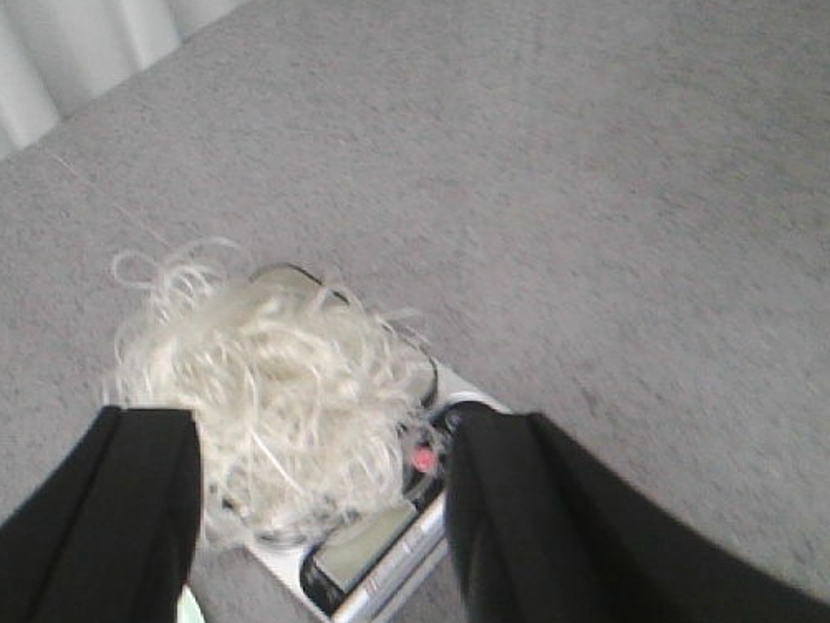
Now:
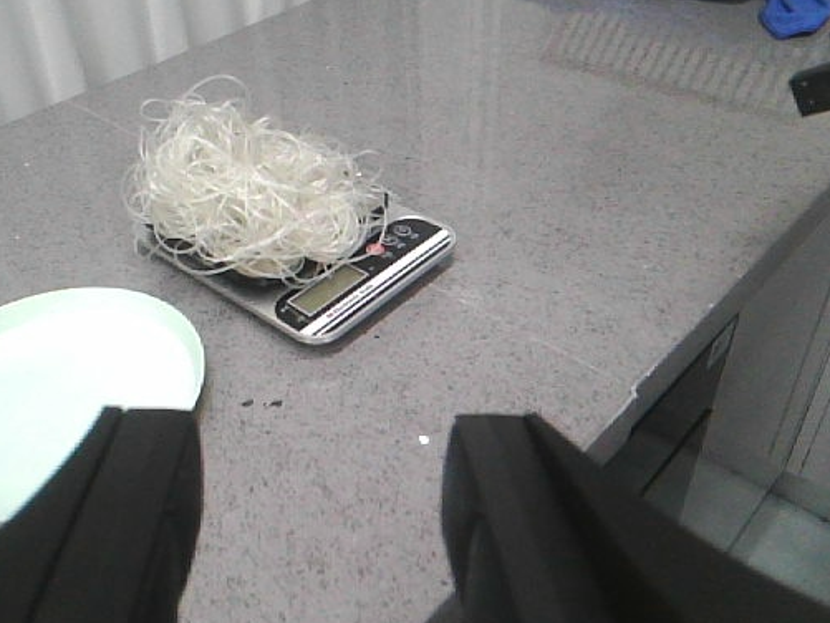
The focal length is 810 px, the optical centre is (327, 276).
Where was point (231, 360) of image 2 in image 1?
out of view
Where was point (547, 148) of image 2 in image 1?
[640, 235]
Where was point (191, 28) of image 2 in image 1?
[180, 18]
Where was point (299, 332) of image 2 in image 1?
[331, 620]
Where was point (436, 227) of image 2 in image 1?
hidden
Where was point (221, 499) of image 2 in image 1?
out of view
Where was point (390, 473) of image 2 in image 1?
out of view
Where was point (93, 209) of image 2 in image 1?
[74, 346]
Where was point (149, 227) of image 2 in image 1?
hidden
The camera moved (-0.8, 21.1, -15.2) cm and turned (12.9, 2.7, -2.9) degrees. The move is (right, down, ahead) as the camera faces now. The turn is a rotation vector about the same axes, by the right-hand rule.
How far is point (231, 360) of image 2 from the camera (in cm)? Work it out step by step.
In image 1: out of view, so can't triangulate
Depth by eye ≈ 50.3 cm
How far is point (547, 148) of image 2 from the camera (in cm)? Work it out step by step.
In image 1: (640, 235)
Lens distortion: small
With the camera's turn undone = (640, 235) rotated by (-12.9, -2.7, 2.9) degrees = (598, 433)
Parallax in y = 433 − 148 = 285 px
Pixels from centre = 433 − 276 = 157 px
Depth = (focal length × move down − pixels from centre × move ahead) / parallax = (810 × 21.1 − 157 × (-15.2)) / 285 = (17091 − (-2386.4)) / 285 = 19477.4 / 285 = 68.3 cm
